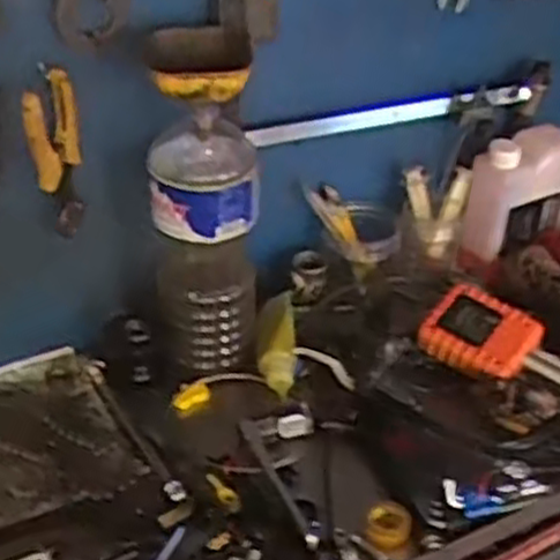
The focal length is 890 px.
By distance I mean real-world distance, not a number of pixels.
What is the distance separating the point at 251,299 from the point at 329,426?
0.155 m

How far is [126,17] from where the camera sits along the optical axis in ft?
2.573

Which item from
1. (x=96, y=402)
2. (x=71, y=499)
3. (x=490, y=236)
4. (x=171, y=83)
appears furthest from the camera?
(x=490, y=236)

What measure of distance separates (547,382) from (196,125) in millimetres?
446

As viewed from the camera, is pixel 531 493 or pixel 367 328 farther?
pixel 367 328

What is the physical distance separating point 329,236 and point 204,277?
0.172 m

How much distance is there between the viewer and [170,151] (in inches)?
33.39

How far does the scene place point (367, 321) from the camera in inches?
40.90

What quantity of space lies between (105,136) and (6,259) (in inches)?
6.25

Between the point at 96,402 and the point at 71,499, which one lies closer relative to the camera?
the point at 71,499

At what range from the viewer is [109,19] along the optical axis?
2.562 ft

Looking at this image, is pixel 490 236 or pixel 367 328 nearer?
pixel 367 328

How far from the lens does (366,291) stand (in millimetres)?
1028

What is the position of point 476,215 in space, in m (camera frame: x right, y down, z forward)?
(0.245, -0.081, 1.110)

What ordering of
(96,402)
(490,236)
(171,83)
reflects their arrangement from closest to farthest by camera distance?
(171,83)
(96,402)
(490,236)

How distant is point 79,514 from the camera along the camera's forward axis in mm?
803

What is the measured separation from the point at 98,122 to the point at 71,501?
35.1 cm

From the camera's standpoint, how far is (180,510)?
792 mm

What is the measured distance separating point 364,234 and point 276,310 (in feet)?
0.496

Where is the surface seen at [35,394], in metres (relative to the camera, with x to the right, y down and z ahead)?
(-0.257, 0.120, 0.931)

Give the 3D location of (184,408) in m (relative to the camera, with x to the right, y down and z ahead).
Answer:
(-0.100, 0.134, 0.924)

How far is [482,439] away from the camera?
87.6cm

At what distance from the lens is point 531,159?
1053 millimetres
